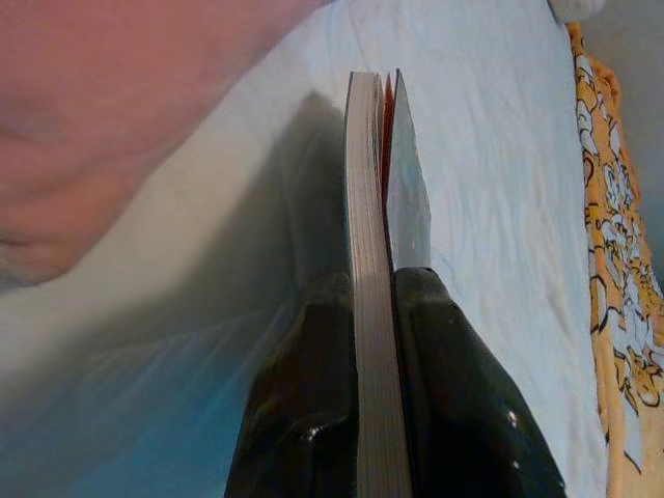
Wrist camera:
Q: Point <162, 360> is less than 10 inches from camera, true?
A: yep
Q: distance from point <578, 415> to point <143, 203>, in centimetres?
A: around 49.9 centimetres
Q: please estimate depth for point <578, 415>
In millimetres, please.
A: around 454 millimetres
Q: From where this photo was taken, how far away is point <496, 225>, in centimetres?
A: around 36.9 centimetres
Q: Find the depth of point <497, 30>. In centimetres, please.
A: around 51.1 centimetres
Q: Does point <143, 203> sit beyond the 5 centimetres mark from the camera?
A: yep
